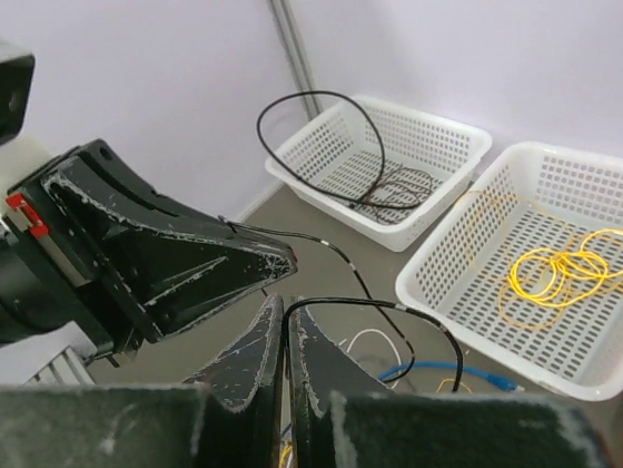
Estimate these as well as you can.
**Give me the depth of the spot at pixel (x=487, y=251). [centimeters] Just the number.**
68

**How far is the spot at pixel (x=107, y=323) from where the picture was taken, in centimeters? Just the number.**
21

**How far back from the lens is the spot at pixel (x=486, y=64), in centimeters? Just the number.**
67

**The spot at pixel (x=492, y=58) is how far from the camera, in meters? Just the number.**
0.66

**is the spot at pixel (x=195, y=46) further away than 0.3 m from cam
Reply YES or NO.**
YES

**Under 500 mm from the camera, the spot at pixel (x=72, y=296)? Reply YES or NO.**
YES

